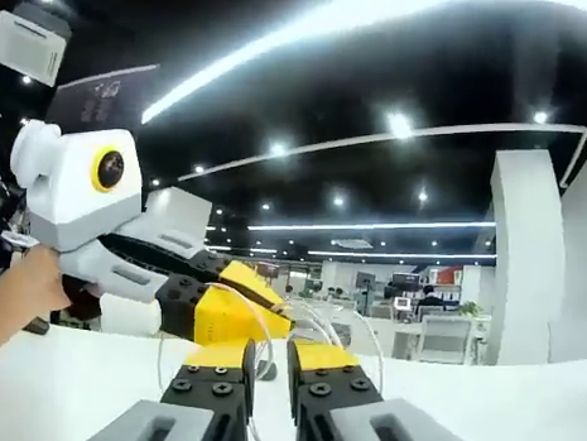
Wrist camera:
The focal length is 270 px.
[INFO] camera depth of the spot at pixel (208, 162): 410.6 cm
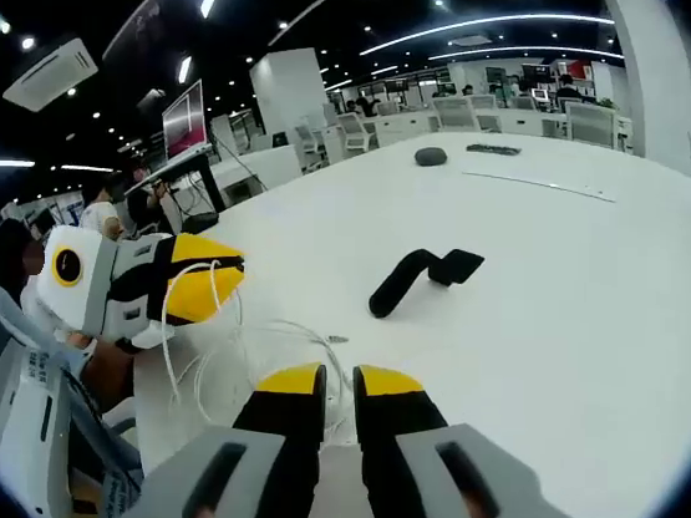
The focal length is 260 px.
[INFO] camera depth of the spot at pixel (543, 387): 10.8 cm
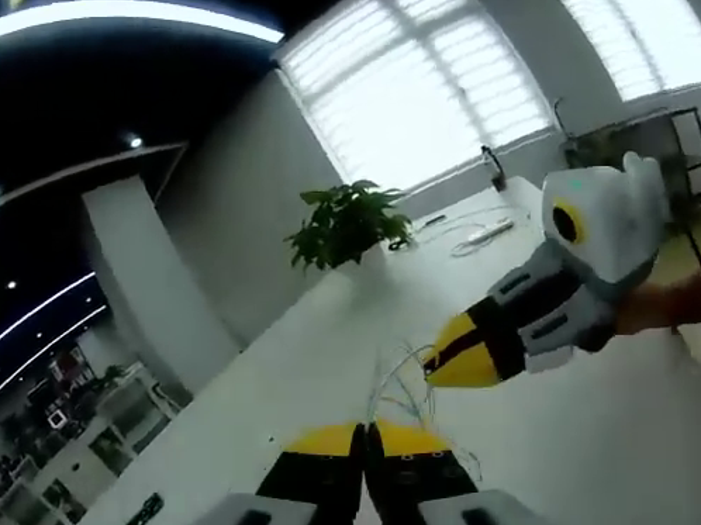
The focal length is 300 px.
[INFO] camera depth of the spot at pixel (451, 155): 215.5 cm
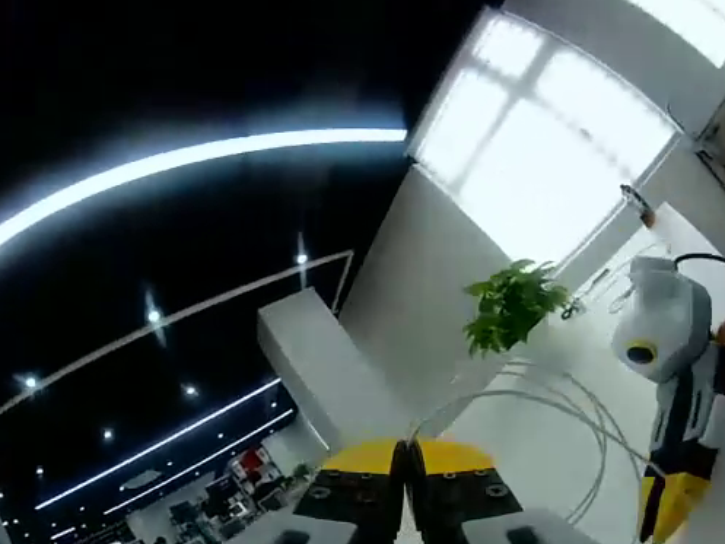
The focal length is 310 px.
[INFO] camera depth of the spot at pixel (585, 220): 187.3 cm
